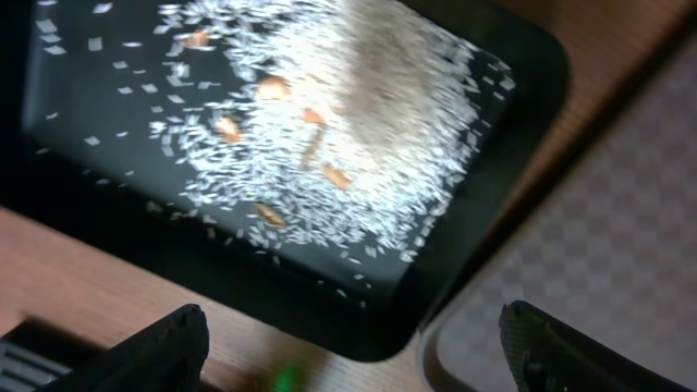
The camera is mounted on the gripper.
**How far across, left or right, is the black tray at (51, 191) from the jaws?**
left: 17.4 centimeters

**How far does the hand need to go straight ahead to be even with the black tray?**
~11.4 centimeters

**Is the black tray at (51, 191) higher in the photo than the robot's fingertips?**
yes

